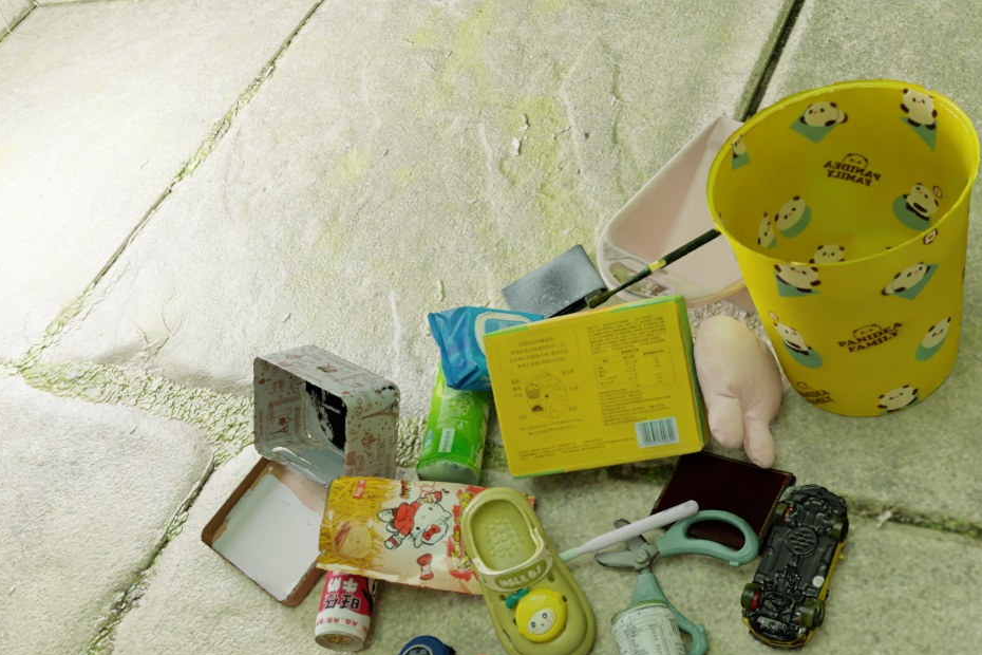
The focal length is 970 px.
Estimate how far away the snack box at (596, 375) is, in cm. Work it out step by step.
Edge pixels: (495, 407), (696, 371)
Actual span ≈ 21.1 cm
Span in pixels = √((696 − 495)² + (407 − 371)²) = 204 px
Distance from the camera = focal length × actual span / span in pixels = 970 × 21.1 / 204 = 100.3 cm
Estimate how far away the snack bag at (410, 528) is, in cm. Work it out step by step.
Edge pixels: (316, 562), (478, 580)
Actual span ≈ 16.7 cm
Span in pixels = √((478 − 316)² + (580 − 562)²) = 163 px
Distance from the camera = focal length × actual span / span in pixels = 970 × 16.7 / 163 = 99.4 cm
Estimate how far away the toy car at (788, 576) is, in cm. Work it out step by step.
Edge pixels: (817, 484), (771, 646)
Actual span ≈ 15.2 cm
Span in pixels = √((817 − 771)² + (646 − 484)²) = 168 px
Distance from the camera = focal length × actual span / span in pixels = 970 × 15.2 / 168 = 87.8 cm
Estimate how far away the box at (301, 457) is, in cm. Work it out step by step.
Edge pixels: (349, 361), (276, 601)
Actual span ≈ 28.7 cm
Span in pixels = √((349 − 276)² + (601 − 361)²) = 251 px
Distance from the camera = focal length × actual span / span in pixels = 970 × 28.7 / 251 = 110.9 cm
